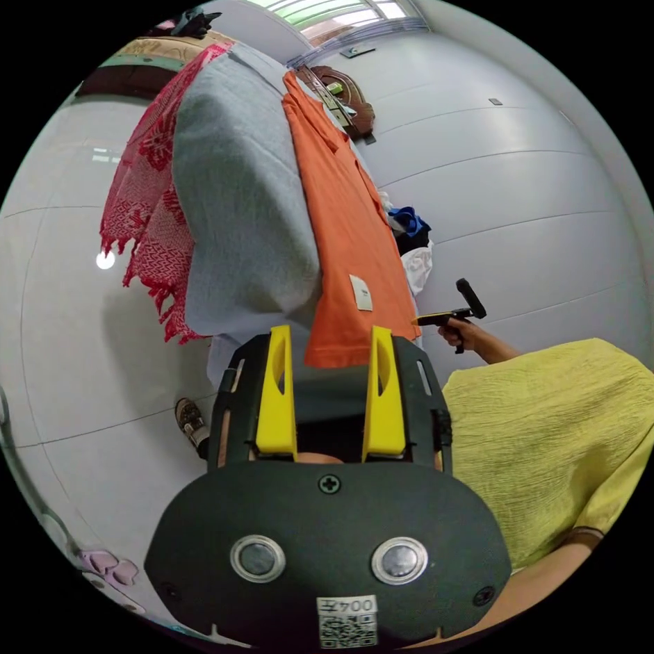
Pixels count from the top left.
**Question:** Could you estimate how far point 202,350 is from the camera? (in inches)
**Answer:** Roughly 31 inches.

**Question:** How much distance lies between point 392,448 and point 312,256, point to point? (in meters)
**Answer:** Roughly 0.14 meters.

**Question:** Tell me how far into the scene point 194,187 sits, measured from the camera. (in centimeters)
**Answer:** Roughly 12 centimeters.

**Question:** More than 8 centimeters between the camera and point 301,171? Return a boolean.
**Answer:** True

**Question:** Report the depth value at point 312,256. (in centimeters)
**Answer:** Roughly 15 centimeters.

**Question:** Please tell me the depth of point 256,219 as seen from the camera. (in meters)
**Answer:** Roughly 0.14 meters.

